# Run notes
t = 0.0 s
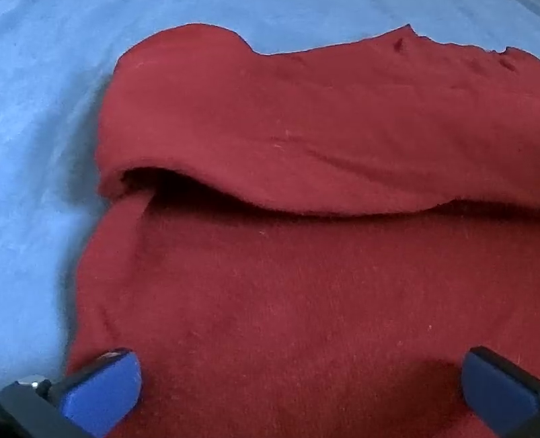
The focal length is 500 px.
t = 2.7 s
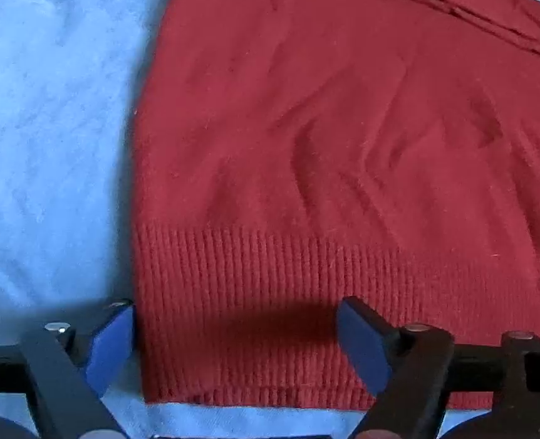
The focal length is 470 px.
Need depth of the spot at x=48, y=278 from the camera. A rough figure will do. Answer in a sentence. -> The z-distance from the camera to the spot at x=48, y=278 is 0.14 meters.
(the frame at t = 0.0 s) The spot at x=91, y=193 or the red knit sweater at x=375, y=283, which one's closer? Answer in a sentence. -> Of the spot at x=91, y=193 and the red knit sweater at x=375, y=283, the one nearer the lens is the red knit sweater at x=375, y=283.
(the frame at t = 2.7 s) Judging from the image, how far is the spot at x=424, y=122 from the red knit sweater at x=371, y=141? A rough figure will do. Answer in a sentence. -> A straight line from the spot at x=424, y=122 to the red knit sweater at x=371, y=141 would be 0.05 meters long.
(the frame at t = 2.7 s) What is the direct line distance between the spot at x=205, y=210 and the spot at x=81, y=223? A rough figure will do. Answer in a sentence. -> The segment joining the spot at x=205, y=210 and the spot at x=81, y=223 has a length of 0.04 meters.
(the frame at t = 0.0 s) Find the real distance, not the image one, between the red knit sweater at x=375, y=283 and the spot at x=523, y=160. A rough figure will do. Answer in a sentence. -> The straight-line distance between the red knit sweater at x=375, y=283 and the spot at x=523, y=160 is 0.11 meters.
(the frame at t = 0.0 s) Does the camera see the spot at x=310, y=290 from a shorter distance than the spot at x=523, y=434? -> no
